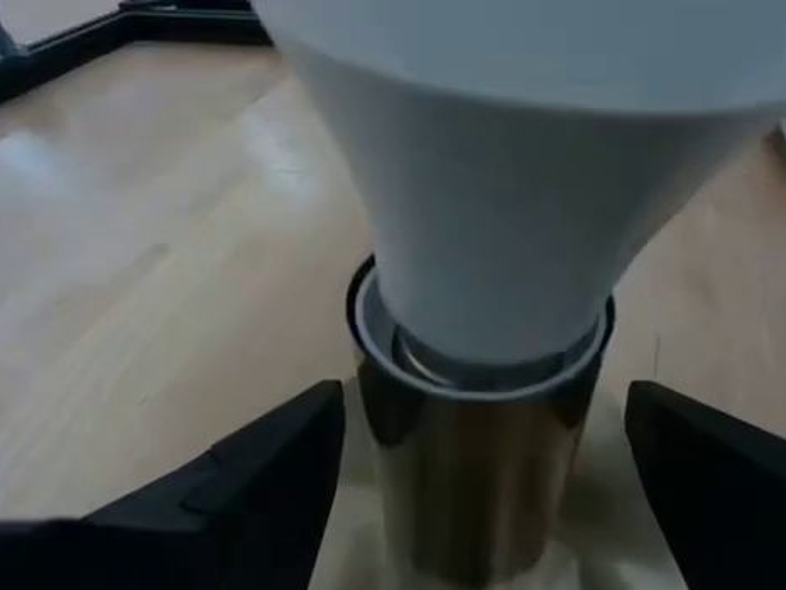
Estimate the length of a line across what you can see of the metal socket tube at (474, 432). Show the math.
True size ≈ 4.0 cm
Edges: (366, 415), (574, 449)
Apparent size = sqrt((574 - 366)^2 + (449 - 415)^2) = 211 px
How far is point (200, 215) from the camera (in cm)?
25.6
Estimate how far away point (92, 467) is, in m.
0.16
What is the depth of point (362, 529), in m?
0.14
